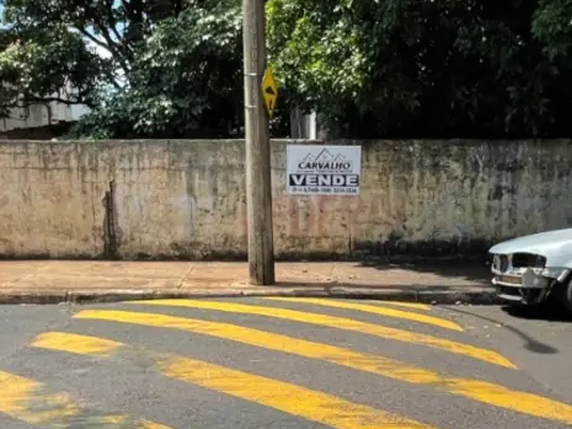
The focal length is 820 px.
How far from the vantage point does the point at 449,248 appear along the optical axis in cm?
1262

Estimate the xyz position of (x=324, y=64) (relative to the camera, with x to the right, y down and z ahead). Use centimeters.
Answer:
(53, -207, 1153)

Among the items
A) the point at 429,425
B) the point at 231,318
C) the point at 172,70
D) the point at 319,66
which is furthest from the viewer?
the point at 172,70

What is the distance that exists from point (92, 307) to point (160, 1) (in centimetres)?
957

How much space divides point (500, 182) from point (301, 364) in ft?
22.6

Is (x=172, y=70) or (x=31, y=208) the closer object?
(x=31, y=208)

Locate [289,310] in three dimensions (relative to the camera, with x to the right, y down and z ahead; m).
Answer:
(0.04, 1.07, 9.09)

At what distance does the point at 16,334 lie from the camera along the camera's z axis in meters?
7.90

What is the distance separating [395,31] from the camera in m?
11.3

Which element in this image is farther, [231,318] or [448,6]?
[448,6]

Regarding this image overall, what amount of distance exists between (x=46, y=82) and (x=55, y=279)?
23.9 feet

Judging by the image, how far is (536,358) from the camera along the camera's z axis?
702cm

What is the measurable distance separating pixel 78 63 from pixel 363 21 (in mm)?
8001

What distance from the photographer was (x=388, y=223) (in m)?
12.6

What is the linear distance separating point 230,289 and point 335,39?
3.83 m

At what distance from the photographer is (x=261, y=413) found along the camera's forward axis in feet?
17.3

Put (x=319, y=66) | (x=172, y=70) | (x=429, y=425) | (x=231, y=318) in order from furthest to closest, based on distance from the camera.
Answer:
(x=172, y=70) → (x=319, y=66) → (x=231, y=318) → (x=429, y=425)

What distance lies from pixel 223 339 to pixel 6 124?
22.1m

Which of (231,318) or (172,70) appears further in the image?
(172,70)

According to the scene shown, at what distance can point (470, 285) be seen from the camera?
10.6 meters

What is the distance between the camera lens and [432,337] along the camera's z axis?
306 inches

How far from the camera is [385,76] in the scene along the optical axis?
11.4m

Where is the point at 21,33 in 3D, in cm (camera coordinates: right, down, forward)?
(-568, -387, 1780)
